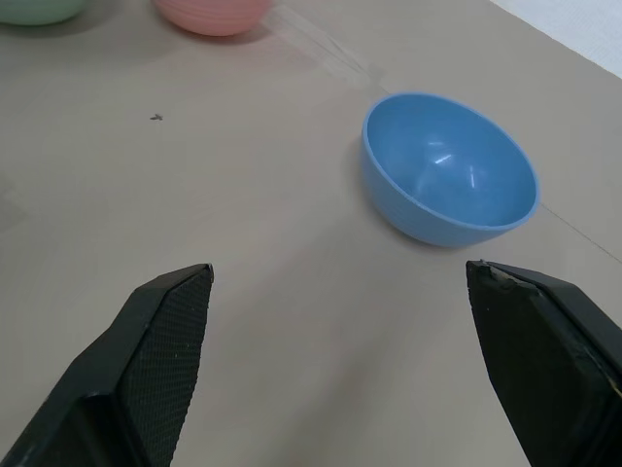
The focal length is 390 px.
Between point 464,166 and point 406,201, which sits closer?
point 406,201

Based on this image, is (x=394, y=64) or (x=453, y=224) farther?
(x=394, y=64)

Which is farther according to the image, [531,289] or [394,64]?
[394,64]

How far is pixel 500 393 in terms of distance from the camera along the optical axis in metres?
0.08

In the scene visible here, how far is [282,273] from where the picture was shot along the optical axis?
24.5cm

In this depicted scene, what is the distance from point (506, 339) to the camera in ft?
0.26

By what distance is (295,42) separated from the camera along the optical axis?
0.41 m

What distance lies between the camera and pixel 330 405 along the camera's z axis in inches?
7.54

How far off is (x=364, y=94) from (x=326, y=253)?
0.20 metres

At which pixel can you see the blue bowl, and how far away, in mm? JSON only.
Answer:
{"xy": [448, 166], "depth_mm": 334}

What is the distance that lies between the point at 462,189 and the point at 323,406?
0.724 ft

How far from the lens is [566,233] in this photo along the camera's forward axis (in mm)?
344

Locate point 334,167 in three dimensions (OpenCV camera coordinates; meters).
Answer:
(0.024, -0.053, 0.314)

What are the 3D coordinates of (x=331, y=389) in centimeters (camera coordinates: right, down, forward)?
(1.3, 8.1, 19.8)

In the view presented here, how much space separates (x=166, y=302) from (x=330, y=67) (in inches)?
14.97

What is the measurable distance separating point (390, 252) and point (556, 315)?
0.686ft

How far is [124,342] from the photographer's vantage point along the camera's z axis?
0.06 meters

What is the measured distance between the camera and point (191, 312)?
8.6cm
